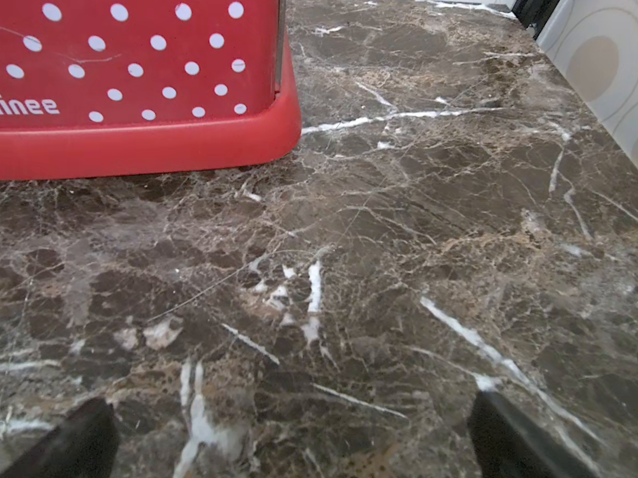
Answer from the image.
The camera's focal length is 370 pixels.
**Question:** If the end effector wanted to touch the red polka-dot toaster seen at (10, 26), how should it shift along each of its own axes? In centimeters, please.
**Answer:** Left 11 centimeters, up 8 centimeters, forward 9 centimeters.

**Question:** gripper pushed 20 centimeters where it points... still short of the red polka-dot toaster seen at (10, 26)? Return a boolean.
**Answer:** False

